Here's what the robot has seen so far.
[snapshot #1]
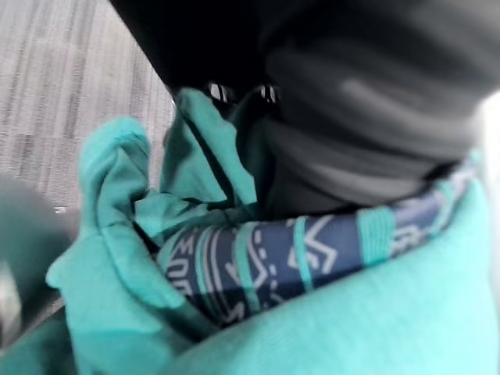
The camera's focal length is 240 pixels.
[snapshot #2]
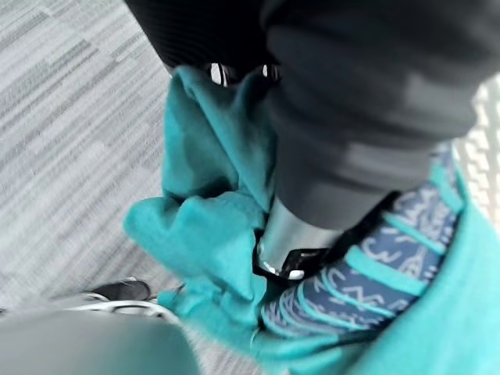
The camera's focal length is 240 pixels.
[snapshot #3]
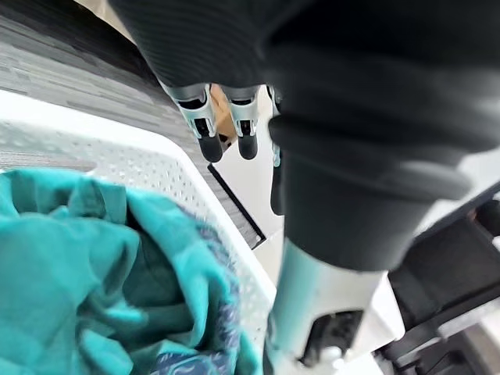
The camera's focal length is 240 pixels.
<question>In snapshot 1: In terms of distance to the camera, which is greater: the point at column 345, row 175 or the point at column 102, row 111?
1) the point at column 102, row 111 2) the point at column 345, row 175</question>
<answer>1) the point at column 102, row 111</answer>
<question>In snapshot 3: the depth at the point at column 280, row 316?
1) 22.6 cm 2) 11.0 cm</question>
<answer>2) 11.0 cm</answer>
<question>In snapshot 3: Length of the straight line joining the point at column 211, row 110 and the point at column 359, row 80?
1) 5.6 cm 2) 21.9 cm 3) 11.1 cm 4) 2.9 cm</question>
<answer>3) 11.1 cm</answer>
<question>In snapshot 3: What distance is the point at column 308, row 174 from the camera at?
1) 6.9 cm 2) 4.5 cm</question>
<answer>1) 6.9 cm</answer>
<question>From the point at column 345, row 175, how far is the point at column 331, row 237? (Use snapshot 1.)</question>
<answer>1.7 cm.</answer>
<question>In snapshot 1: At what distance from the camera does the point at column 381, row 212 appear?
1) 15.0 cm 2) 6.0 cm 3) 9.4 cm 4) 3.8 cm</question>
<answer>2) 6.0 cm</answer>
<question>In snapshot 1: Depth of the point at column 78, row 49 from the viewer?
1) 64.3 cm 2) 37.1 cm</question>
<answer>1) 64.3 cm</answer>
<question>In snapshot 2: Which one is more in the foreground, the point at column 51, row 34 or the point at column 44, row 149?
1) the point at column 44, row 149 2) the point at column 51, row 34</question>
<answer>1) the point at column 44, row 149</answer>
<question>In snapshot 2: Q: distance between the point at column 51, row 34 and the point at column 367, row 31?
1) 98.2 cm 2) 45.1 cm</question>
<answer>1) 98.2 cm</answer>
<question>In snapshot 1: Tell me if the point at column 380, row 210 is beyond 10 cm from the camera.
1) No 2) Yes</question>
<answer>1) No</answer>
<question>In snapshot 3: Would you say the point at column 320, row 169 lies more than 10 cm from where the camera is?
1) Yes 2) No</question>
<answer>2) No</answer>
